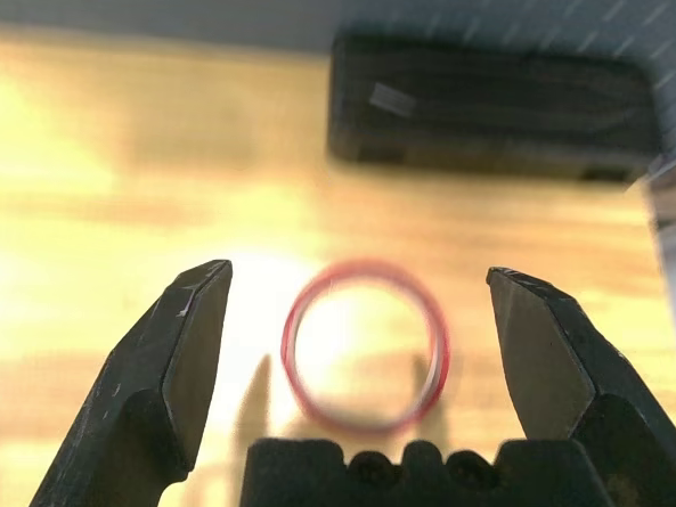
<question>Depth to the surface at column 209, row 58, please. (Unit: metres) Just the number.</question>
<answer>0.297</answer>
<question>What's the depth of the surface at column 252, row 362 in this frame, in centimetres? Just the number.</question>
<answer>24.4</answer>
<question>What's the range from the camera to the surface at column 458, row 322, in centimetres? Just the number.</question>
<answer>27.1</answer>
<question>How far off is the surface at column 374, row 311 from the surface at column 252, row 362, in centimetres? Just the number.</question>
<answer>7.5</answer>
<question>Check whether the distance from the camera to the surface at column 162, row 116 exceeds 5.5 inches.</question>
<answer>Yep.</answer>
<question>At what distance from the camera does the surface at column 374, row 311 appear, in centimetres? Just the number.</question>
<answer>26.5</answer>
